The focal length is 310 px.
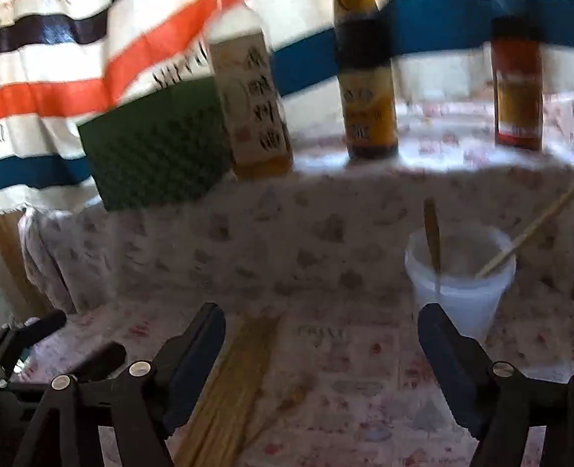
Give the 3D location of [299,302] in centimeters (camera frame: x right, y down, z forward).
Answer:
(1.4, 8.5, 36.8)

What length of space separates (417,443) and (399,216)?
0.725 feet

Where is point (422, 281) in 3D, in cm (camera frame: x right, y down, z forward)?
(10.3, 3.8, 21.6)

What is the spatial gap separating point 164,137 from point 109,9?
0.234 meters

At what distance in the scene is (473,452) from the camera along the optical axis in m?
0.153

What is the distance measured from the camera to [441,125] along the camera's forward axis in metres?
0.343

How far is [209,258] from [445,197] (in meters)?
0.290

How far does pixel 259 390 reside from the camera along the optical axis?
0.262 metres

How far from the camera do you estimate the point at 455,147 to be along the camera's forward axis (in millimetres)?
306

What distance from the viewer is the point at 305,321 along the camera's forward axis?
33.6 centimetres

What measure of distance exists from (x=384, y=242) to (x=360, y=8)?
9.96 inches

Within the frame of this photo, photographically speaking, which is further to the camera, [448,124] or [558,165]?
[448,124]

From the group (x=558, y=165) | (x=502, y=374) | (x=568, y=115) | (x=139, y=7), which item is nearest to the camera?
(x=502, y=374)

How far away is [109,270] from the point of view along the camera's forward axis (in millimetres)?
467

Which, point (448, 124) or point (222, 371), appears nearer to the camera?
point (222, 371)

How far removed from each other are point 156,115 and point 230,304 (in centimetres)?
24.7

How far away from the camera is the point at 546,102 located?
0.279 m

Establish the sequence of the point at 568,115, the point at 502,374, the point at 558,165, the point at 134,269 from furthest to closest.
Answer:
1. the point at 134,269
2. the point at 568,115
3. the point at 558,165
4. the point at 502,374

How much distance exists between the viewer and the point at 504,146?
279 millimetres

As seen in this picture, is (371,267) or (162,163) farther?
(371,267)

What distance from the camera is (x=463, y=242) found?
26.0 cm

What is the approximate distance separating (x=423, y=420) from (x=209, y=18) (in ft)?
1.595

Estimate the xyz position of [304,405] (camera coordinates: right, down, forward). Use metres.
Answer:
(0.011, 0.152, 0.239)
